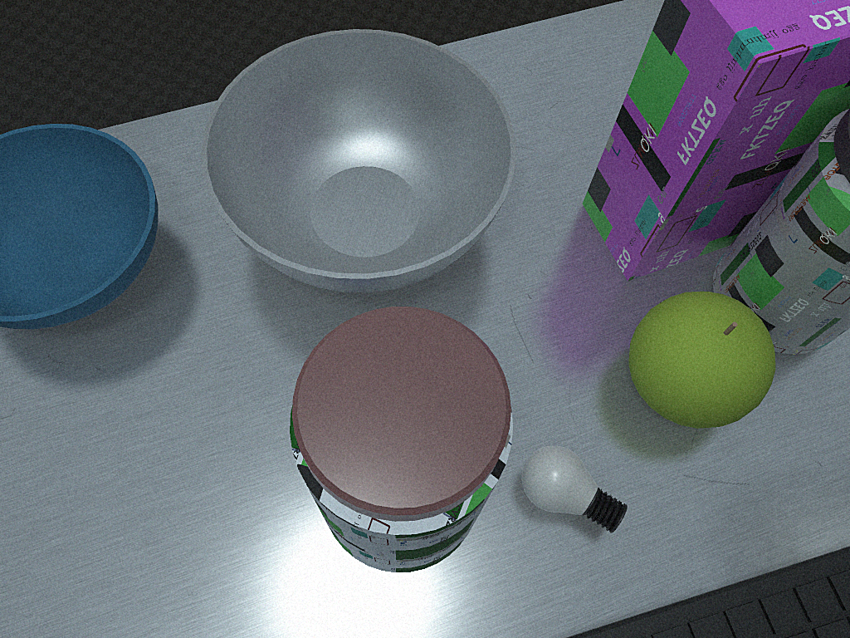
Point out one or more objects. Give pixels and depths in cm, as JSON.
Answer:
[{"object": "bulb", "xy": [569, 488], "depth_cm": 34.5}, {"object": "jar", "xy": [401, 434], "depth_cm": 23.7}]

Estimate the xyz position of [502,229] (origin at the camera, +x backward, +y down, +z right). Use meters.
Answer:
(-0.446, -0.057, 0.049)

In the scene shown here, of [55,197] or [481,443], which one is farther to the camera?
[55,197]

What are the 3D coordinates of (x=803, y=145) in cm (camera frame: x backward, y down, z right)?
(-35.6, -8.8, 19.2)

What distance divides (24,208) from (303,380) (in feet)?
0.94

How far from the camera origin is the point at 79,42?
1648mm

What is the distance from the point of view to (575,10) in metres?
1.75

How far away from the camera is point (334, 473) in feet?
0.76

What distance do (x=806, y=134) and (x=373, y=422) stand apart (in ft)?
0.86

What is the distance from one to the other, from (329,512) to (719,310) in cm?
22.0

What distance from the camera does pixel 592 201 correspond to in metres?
0.44

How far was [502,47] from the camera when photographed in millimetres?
515

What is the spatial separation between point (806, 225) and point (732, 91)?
8.3cm

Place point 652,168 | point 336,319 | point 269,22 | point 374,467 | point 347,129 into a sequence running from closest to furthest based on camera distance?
point 374,467
point 652,168
point 336,319
point 347,129
point 269,22

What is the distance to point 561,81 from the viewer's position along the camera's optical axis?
503 millimetres

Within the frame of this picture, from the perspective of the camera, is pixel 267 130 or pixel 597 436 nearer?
pixel 597 436

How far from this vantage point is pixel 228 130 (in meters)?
0.41

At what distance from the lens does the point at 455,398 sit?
243 mm
